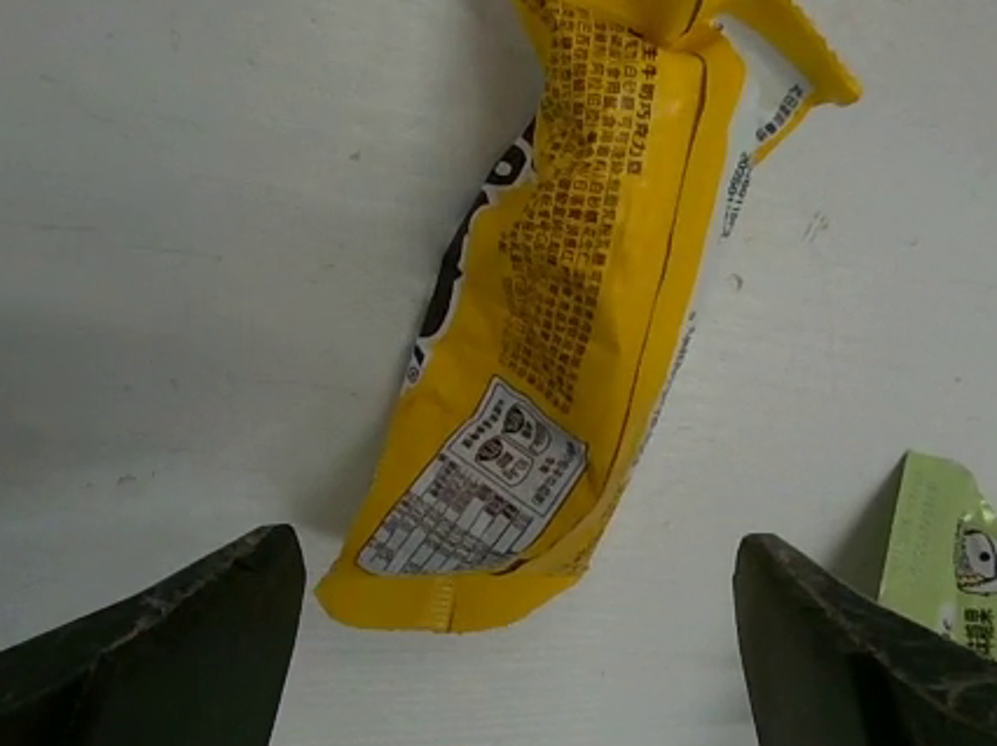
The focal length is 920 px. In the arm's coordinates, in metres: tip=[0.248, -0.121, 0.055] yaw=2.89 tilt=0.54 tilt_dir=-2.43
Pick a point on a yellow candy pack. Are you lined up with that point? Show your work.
Yellow candy pack: at (555, 333)
Where the gripper would land: (496, 521)
Gap right in the image: about 0.010 m
Gap up in the image: about 0.032 m
Image right, in the arm's axes = (cos(yaw), sin(yaw)) = (cos(2.89), sin(2.89)) = (-0.969, 0.249)
Image up, in the arm's axes = (-sin(yaw), cos(yaw)) = (-0.249, -0.969)
Move = gap right * image right + gap up * image up = 0.010 * (-0.969, 0.249) + 0.032 * (-0.249, -0.969) = (-0.018, -0.029) m
Target = tip + move = (0.248, -0.121) + (-0.018, -0.029) = (0.230, -0.150) m
Distance to move = sqrt((-0.018)^2 + (-0.029)^2) = 0.034 m
Lined up (within 0.02 m)? 0.034 >= 0.02, so no
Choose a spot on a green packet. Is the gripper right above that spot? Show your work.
Green packet: at (963, 574)
Where the gripper would land: (496, 521)
Gap right in the image: about 0.124 m
Gap up in the image: about -0.047 m
Image right, in the arm's axes = (cos(yaw), sin(yaw)) = (cos(2.89), sin(2.89)) = (-0.969, 0.249)
Image up, in the arm's axes = (-sin(yaw), cos(yaw)) = (-0.249, -0.969)
Move = gap right * image right + gap up * image up = 0.124 * (-0.969, 0.249) + (-0.047) * (-0.249, -0.969) = (-0.108, 0.076) m
Target = tip + move = (0.248, -0.121) + (-0.108, 0.076) = (0.140, -0.045) m
Distance to move = sqrt((-0.108)^2 + 0.076^2) = 0.132 m
Lined up (within 0.02 m)? 0.132 >= 0.02, so no
